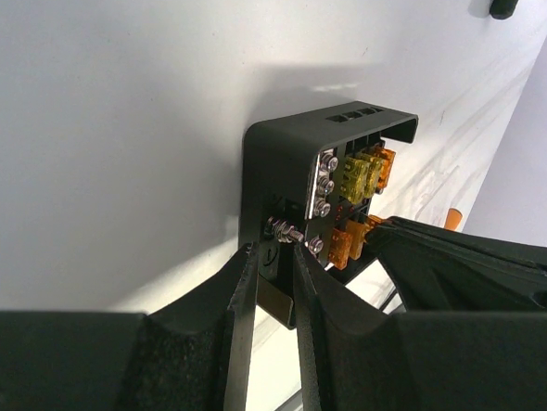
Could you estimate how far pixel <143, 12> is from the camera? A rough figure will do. That's 95 millimeters.
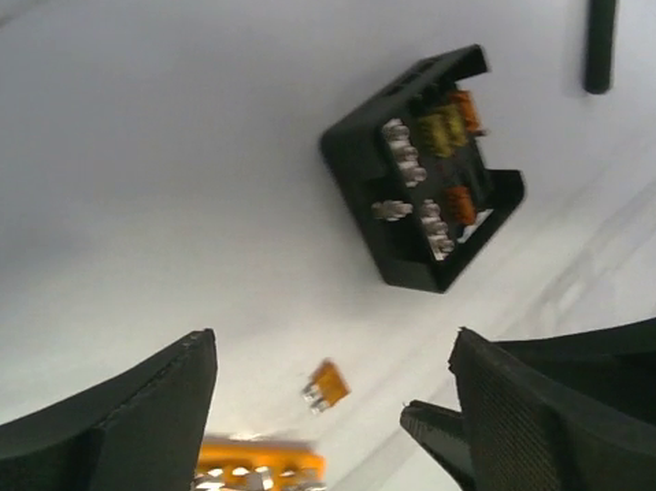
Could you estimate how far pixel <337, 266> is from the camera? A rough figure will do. That's 246 millimeters.
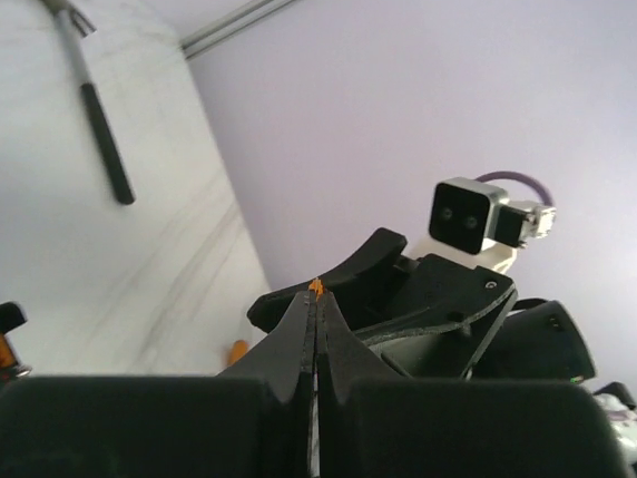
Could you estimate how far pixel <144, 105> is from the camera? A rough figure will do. That's 583 millimeters.
